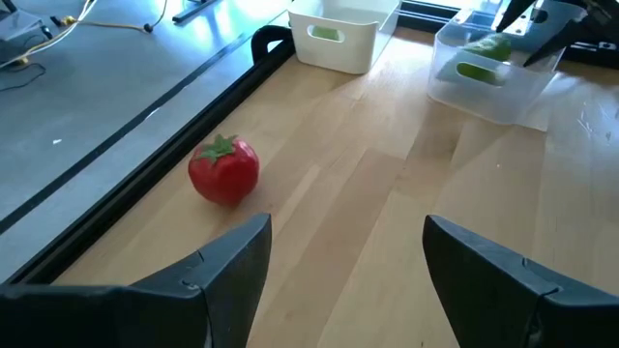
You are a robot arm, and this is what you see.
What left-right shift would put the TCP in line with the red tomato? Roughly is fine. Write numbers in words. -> left by four inches
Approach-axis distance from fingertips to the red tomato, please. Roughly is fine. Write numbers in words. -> seven inches
